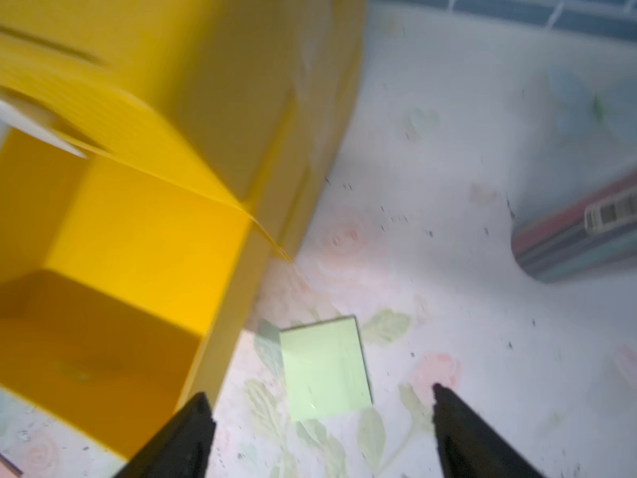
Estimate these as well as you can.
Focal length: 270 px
<question>Robot, how far are your fingertips from the pale green sticky note located at x=325, y=377?</question>
<answer>18.4 cm.</answer>
